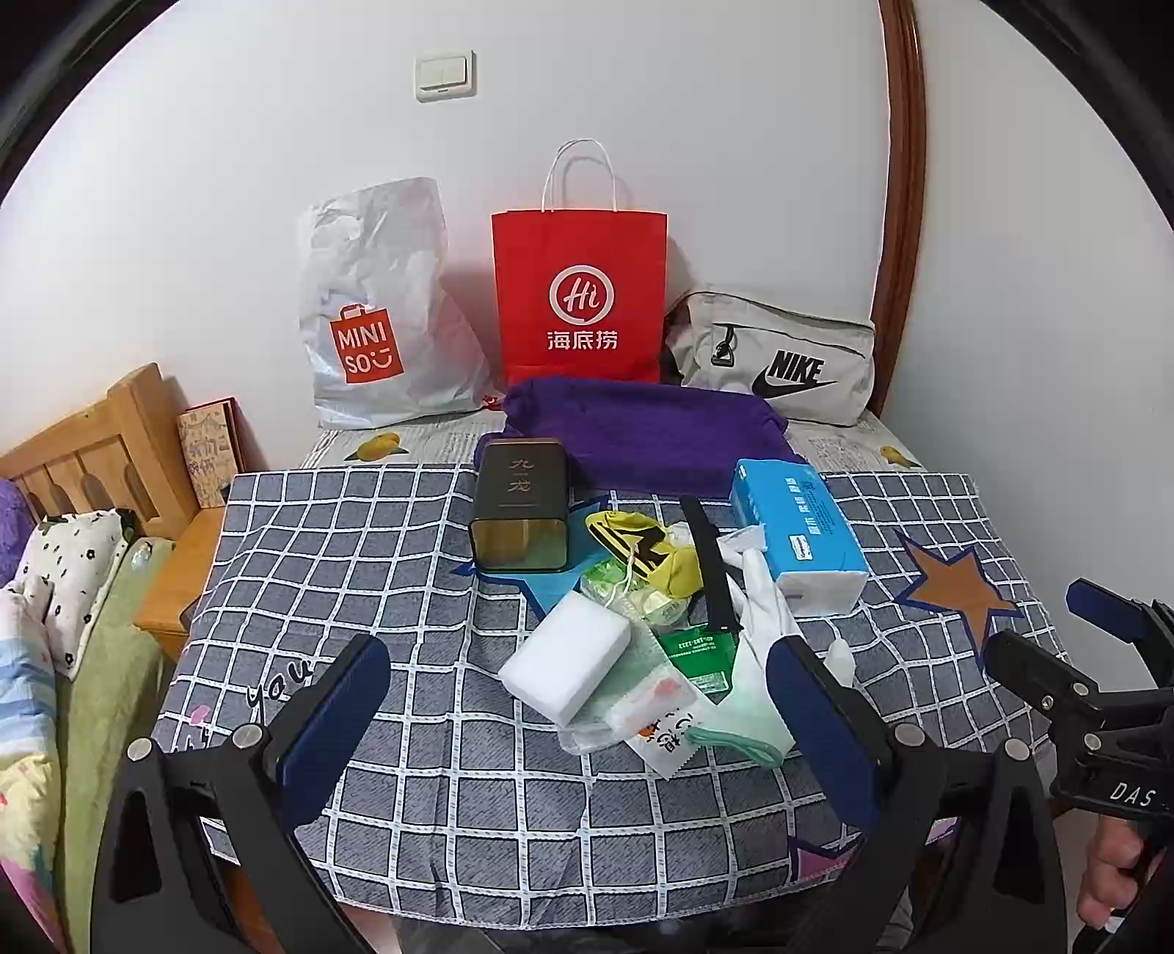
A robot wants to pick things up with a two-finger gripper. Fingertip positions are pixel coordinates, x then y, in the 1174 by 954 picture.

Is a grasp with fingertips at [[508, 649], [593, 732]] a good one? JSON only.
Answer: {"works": true}

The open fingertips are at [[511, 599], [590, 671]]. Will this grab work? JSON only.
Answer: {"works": false, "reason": "finger_hits_object"}

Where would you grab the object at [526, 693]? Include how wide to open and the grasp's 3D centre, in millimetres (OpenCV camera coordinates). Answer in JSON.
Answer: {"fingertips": [[519, 637], [621, 699]], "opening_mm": 86, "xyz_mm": [-8, 108, 296]}

